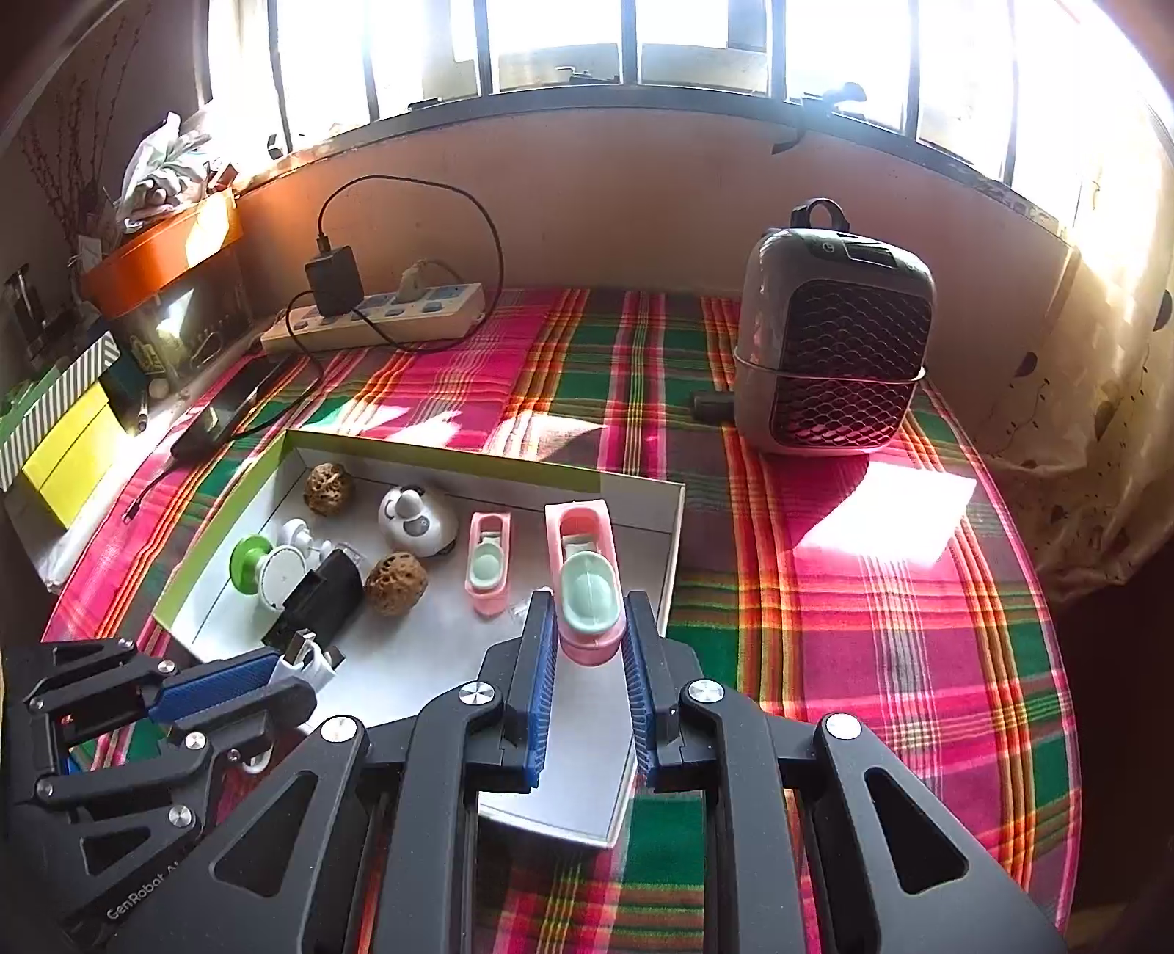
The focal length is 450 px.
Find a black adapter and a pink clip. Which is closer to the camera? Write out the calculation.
Black adapter: at (332, 273), depth ≈ 35.3 cm
Pink clip: at (585, 568), depth ≈ 11.4 cm
Compare the depths: 11.4 < 35.3
Closer: pink clip
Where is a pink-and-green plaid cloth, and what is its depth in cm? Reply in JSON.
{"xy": [878, 588], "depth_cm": 18.9}
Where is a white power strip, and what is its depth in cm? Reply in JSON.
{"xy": [442, 312], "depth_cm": 35.8}
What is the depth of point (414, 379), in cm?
32.8
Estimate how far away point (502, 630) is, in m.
0.187
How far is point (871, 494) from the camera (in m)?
0.232
